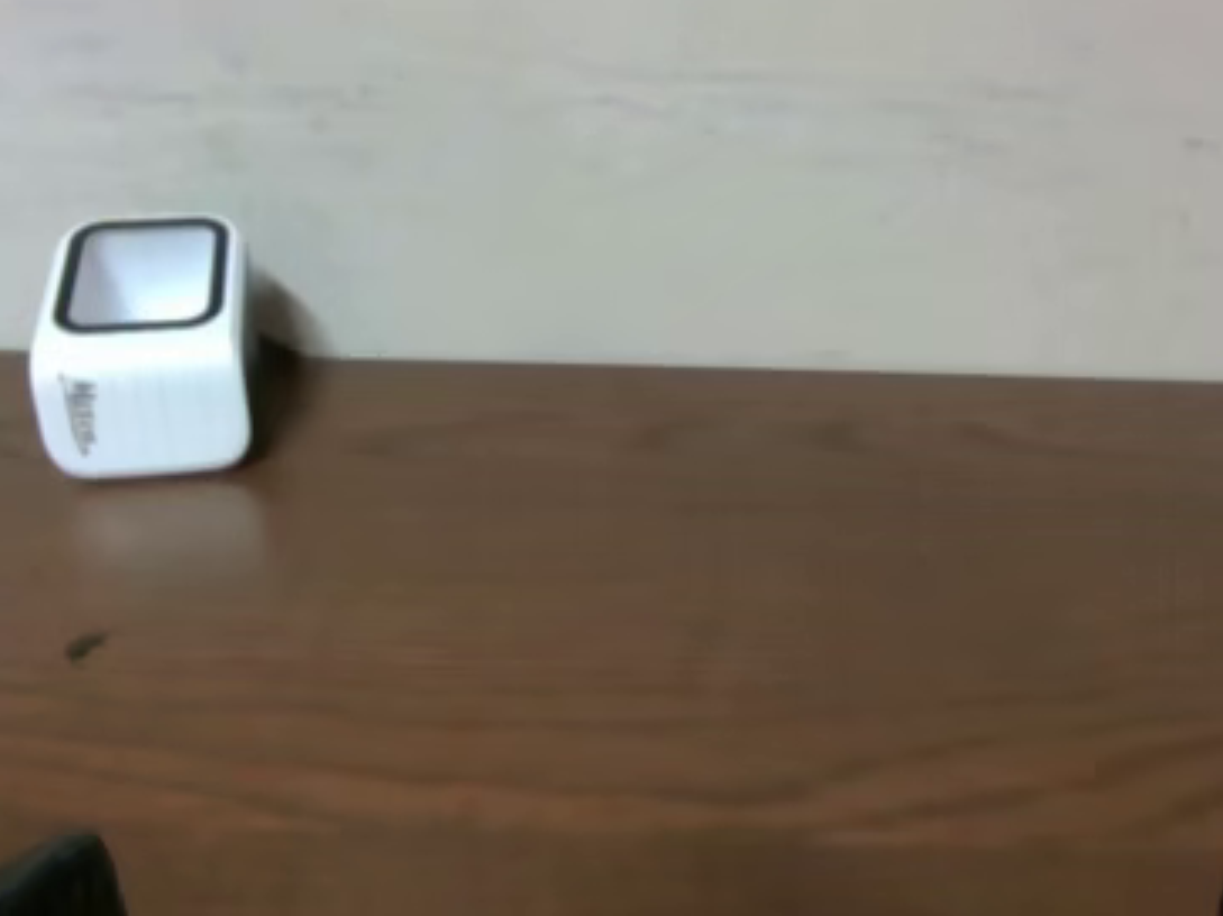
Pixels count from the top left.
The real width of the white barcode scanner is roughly 3.5 inches.
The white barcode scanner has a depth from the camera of 18.7 inches.
